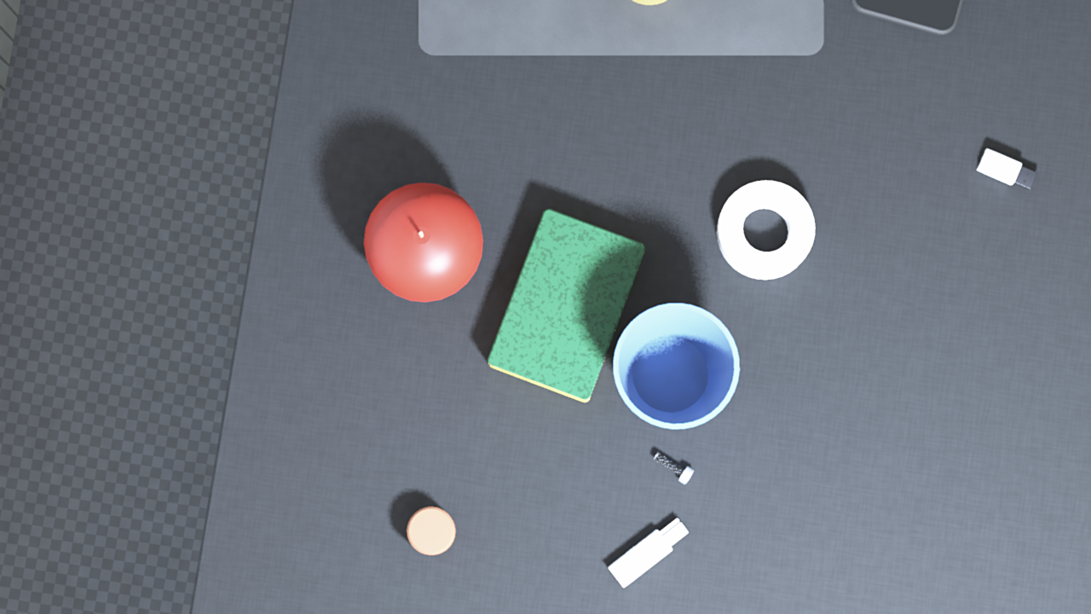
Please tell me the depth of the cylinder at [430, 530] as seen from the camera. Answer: Approximately 1.79 m.
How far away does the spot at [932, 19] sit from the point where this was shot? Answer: Approximately 1.84 m.
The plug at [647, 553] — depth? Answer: Approximately 1.80 m.
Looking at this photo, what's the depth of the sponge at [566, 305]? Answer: Approximately 1.80 m.
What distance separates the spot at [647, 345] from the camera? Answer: Approximately 1.82 m.
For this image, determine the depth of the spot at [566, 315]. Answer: Approximately 1.80 m.
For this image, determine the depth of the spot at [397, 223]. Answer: Approximately 1.76 m.
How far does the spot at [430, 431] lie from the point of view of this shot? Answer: Approximately 1.82 m.
